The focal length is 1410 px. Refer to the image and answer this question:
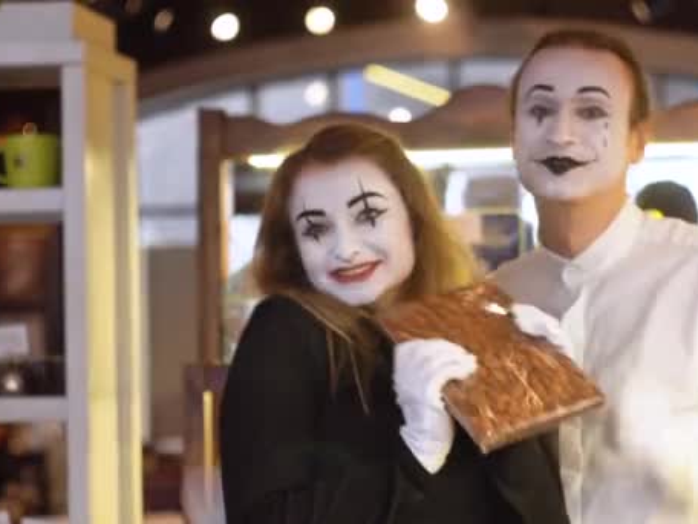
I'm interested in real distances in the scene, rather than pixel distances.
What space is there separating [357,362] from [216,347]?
1409 mm

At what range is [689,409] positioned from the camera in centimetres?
158

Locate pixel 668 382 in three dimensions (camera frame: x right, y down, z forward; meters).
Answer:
(0.36, 0.13, 1.57)

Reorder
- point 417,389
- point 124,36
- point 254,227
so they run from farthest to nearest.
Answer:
point 124,36 → point 254,227 → point 417,389

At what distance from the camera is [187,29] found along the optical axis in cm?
657

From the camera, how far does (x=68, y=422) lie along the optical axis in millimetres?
2911

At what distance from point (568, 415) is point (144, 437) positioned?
5966 millimetres

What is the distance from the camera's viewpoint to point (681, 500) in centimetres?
154

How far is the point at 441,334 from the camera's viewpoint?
1486mm

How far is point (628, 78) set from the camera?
1.65 meters

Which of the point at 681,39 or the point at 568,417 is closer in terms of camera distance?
the point at 568,417

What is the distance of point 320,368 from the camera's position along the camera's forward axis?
1.50 metres

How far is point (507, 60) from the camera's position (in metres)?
6.78

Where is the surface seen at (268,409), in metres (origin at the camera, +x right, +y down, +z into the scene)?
(-0.08, 0.15, 1.47)

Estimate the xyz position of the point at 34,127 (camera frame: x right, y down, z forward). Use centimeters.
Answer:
(-67, -29, 303)

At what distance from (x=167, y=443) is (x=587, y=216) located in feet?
15.8

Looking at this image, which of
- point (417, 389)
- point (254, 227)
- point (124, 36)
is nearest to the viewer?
point (417, 389)

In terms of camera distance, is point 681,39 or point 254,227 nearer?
point 254,227

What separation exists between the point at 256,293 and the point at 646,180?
126cm

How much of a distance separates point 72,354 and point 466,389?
1608 mm

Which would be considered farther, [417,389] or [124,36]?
[124,36]

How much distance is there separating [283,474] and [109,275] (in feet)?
5.52

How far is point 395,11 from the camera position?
646cm
